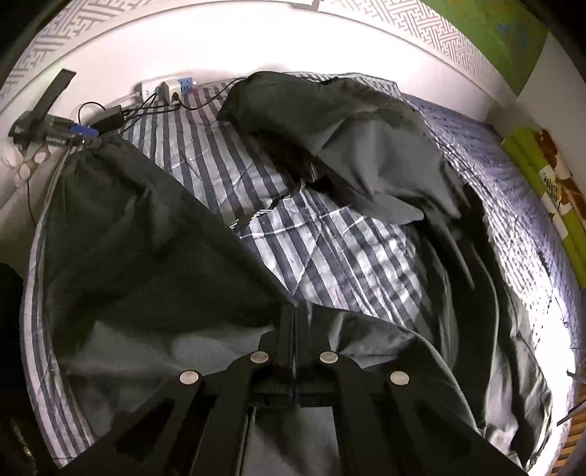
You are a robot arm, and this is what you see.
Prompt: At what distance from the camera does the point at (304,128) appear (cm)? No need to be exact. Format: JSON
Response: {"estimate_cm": 19}

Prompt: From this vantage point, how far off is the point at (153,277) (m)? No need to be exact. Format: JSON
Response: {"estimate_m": 0.15}

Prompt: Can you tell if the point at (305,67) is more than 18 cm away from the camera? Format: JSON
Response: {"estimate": true}

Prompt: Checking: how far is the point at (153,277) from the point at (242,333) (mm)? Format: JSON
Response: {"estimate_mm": 82}

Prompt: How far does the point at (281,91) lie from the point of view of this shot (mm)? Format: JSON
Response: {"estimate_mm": 224}

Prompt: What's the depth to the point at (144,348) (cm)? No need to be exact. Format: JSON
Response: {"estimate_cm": 12}

